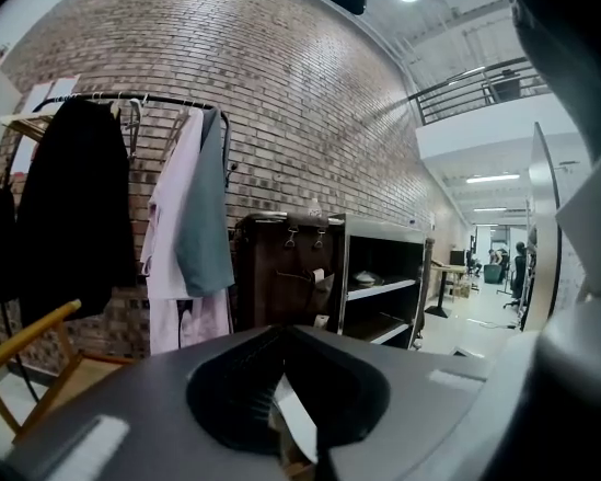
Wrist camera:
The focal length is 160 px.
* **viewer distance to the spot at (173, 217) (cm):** 30
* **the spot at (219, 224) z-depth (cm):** 36
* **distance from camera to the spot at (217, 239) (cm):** 36
